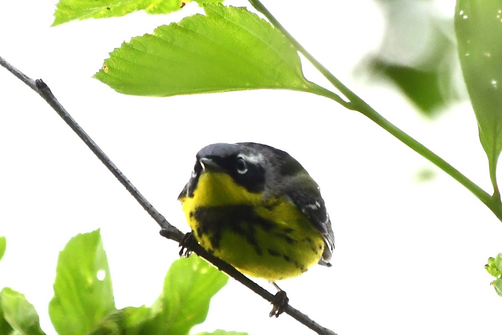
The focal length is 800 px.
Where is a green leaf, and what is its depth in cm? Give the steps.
Position in the image: (206, 57)
Edges: (103, 65), (296, 51)
Size in pixels = sqrt((296 - 103)^2 + (65 - 51)^2) = 194 px
Actual size ≈ 6.8 cm
Distance from the camera = focal length * actual size / size in pixels = 800 * 6.8 / 194 = 28.0 cm
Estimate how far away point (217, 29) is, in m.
0.283
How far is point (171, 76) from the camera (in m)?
0.282
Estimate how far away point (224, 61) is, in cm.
28.1
